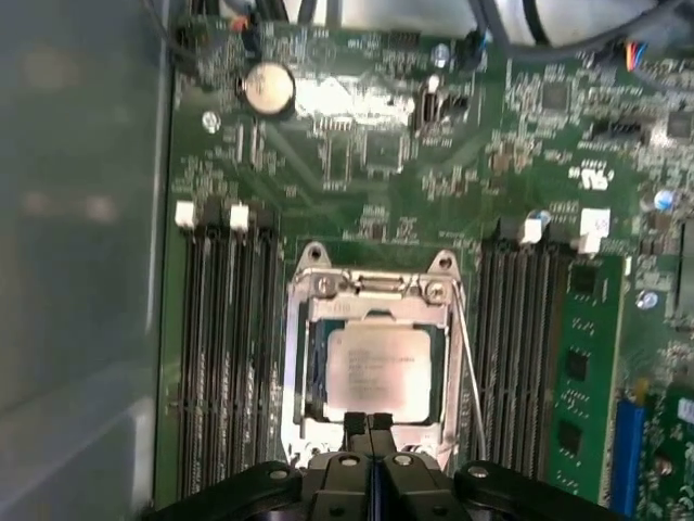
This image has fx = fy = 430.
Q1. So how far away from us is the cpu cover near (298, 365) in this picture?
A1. 182 mm

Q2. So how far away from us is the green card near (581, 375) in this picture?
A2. 168 mm

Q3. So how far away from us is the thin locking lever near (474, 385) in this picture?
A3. 186 mm

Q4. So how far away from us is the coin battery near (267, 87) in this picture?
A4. 174 mm

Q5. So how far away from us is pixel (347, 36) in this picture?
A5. 181 mm

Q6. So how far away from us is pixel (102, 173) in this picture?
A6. 132 mm

